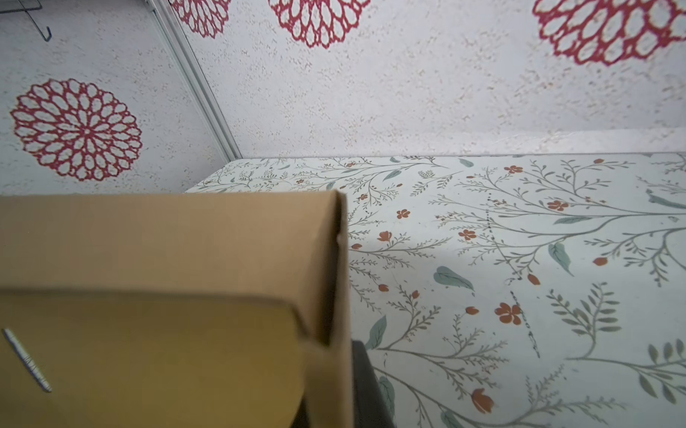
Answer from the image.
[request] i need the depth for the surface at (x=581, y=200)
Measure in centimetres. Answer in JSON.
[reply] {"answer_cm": 24.2}
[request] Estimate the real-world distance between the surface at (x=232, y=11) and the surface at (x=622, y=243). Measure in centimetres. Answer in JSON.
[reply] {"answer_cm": 63.5}
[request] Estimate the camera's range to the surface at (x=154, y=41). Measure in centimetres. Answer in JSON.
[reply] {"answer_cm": 54.5}
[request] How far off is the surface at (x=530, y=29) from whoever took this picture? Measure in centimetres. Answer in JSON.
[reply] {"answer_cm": 29.8}
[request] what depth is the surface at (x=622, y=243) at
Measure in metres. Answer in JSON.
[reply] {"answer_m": 0.198}
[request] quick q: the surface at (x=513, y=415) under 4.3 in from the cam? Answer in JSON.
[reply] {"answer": false}
